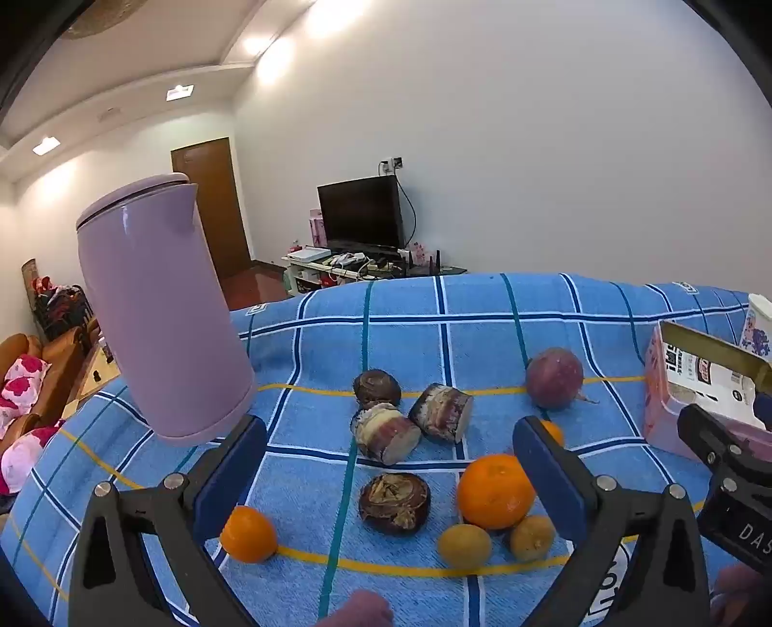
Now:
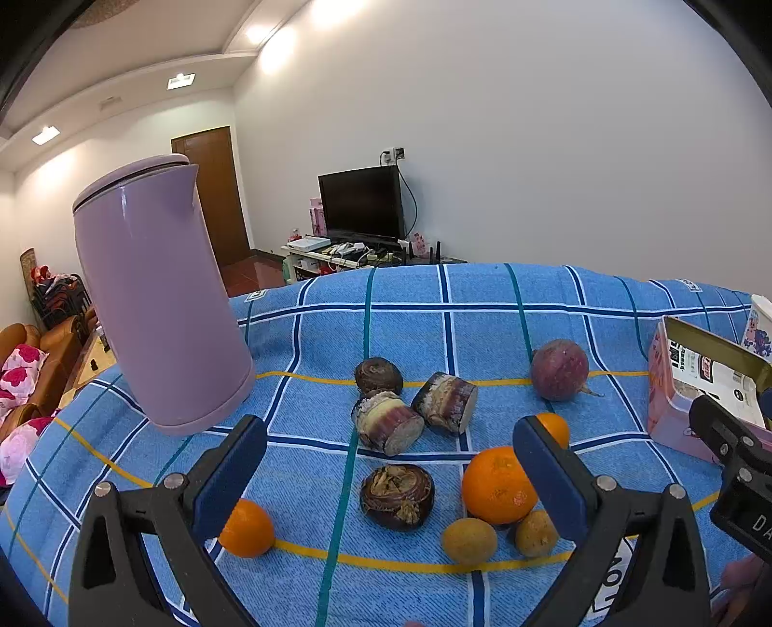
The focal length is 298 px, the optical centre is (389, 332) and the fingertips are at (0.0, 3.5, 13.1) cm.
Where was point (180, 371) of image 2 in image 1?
[184, 383]
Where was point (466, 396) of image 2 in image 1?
[461, 406]
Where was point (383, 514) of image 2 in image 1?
[380, 520]
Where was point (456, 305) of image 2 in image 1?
[452, 316]
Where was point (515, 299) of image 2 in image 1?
[511, 308]
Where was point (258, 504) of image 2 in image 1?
[261, 512]
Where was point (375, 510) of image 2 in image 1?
[373, 516]
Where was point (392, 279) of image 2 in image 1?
[389, 292]
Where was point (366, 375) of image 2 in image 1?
[365, 387]
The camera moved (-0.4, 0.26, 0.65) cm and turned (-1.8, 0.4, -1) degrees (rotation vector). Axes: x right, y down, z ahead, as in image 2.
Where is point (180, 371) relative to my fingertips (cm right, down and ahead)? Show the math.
In image 1: (184, 383)
Lens distortion: too large to triangulate
Depth by eye ≈ 19.7 cm
Right of the camera ≈ -17.0 cm
Down from the camera ≈ 3.2 cm
From the fingertips = (right, down, depth) - fingertips = (-17.0, 3.2, 19.7) - (0.0, 3.5, 13.1) = (-17.0, -0.3, 6.6) cm
If I closed now, would that point be between the fingertips? no
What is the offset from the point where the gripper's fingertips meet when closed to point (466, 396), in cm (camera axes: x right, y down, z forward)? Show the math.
In image 1: (461, 406)
Lens distortion: small
With the camera's turn undone = (461, 406) rotated by (1.8, -0.4, 1) degrees = (457, 397)
Parallax in x = 457 - 466 = -9 px, too small to triangulate
Depth by eye ≈ 19.0 cm
Right of the camera ≈ 5.2 cm
Down from the camera ≈ 4.2 cm
From the fingertips = (right, down, depth) - fingertips = (5.2, 4.2, 19.0) - (0.0, 3.5, 13.1) = (5.2, 0.7, 5.9) cm
If I closed now, would that point be between the fingertips? no
